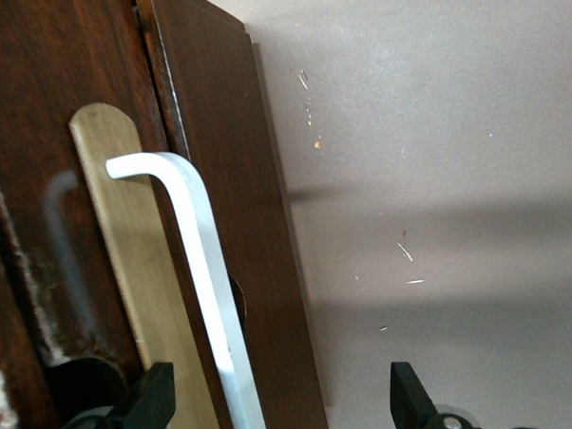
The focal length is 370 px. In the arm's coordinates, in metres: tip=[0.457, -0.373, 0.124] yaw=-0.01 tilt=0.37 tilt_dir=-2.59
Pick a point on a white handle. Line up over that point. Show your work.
White handle: pixel (183, 184)
Spot straight below the gripper: (346, 265)
Gap right in the image ≈ -0.026 m
Gap up in the image ≈ 0.087 m
Image right, in the arm's axes = (cos(yaw), sin(yaw)) = (cos(-0.01), sin(-0.01)) = (1.000, -0.010)
Image up, in the arm's axes = (-sin(yaw), cos(yaw)) = (0.010, 1.000)
Move = gap right × image right + gap up × image up = -0.026 × (1.000, -0.010) + 0.087 × (0.010, 1.000) = (-0.025, 0.087) m
Target = tip + move = (0.457, -0.373) + (-0.025, 0.087) = (0.432, -0.286) m
Length of the move = √((-0.025)² + 0.087²) = 0.091 m
Lined up already (within 0.02 m)? 0.091 ≥ 0.02, so no
